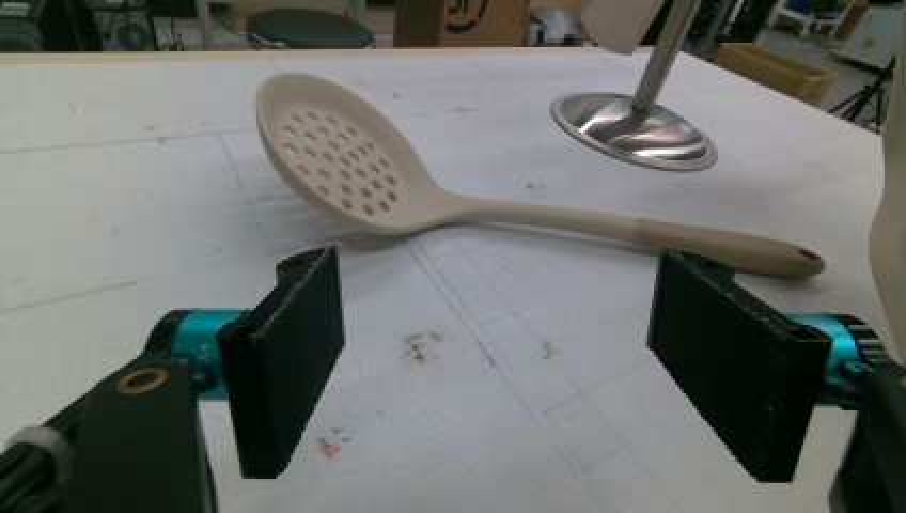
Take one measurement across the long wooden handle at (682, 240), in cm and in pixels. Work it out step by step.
True span ≈ 20.9 cm
Edge pixels: (467, 201), (822, 266)
Span in the image = √((822 − 467)² + (266 − 201)²) = 361 px
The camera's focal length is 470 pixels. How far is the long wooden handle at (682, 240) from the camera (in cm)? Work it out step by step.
Depth = focal length × true span ÷ span in the image = 470 × 20.9 ÷ 361 = 27.2 cm
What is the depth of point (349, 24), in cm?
122.8
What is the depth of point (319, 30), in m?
1.15
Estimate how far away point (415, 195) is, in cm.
26.7
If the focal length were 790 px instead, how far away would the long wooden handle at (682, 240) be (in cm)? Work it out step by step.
Depth = focal length × true span ÷ span in the image = 790 × 20.9 ÷ 361 = 45.7 cm
